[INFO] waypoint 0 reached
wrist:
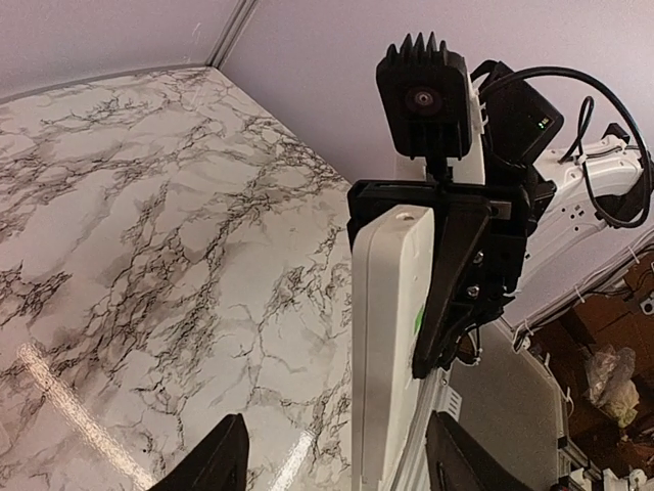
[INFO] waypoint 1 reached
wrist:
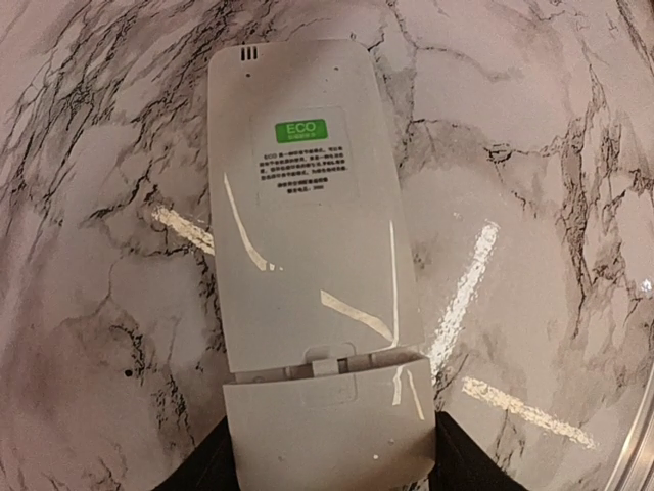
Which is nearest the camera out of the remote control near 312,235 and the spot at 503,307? The remote control near 312,235
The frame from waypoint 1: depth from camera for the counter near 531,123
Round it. About 5 inches
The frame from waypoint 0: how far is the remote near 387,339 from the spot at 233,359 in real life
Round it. About 11 inches
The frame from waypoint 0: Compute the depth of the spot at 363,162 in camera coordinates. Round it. About 30 inches
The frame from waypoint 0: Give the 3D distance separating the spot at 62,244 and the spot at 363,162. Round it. About 24 inches
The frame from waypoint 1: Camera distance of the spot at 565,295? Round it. About 5 inches
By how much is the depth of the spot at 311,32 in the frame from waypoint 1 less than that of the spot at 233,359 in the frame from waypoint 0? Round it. 8 inches
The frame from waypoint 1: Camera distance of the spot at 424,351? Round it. About 4 inches
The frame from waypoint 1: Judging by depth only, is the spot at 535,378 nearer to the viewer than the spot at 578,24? Yes
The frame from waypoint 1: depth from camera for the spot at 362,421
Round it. About 3 inches
